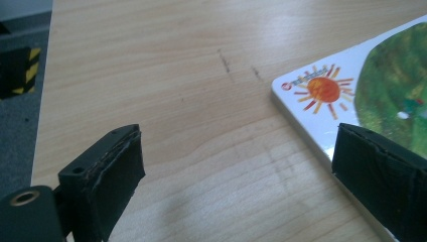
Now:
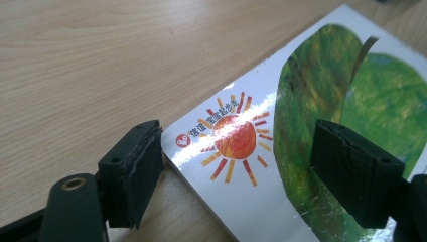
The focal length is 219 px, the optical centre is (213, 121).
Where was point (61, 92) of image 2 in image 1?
[290, 48]
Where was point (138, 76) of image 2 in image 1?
[338, 45]
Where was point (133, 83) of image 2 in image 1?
[335, 49]
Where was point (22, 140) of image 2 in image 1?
[274, 70]
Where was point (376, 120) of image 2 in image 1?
out of view
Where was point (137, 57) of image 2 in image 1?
[335, 35]
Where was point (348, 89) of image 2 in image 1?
out of view
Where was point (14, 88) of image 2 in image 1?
[263, 43]
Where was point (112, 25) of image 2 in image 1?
[313, 15]
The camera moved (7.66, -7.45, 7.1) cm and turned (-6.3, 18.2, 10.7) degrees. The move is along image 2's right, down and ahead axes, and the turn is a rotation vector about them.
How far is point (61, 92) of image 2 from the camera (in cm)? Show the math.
Match in image 1: (290, 48)
Lens distortion: small
Without the rotation = (290, 48) rotated by (6.3, -18.2, -10.7) degrees = (203, 18)
Shift in x = 203 - 61 = 142 px
Pixels from centre = 203 - 213 = -10 px
Depth = (focal length * move right - pixels from centre * move ahead) / shift = (219 * 7.66 - (-10) * 7.1) / 142 = (1677.54 - (-71)) / 142 = 1748.54 / 142 = 12.3 cm
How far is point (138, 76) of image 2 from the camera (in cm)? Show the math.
Match in image 1: (338, 45)
Lens distortion: small
Without the rotation = (338, 45) rotated by (6.3, -18.2, -10.7) degrees = (245, 12)
Shift in x = 245 - 138 = 107 px
Pixels from centre = 245 - 213 = 32 px
Depth = (focal length * move right - pixels from centre * move ahead) / shift = (219 * 7.66 - 32 * 7.1) / 107 = (1677.54 - 227.2) / 107 = 1450.34 / 107 = 13.6 cm
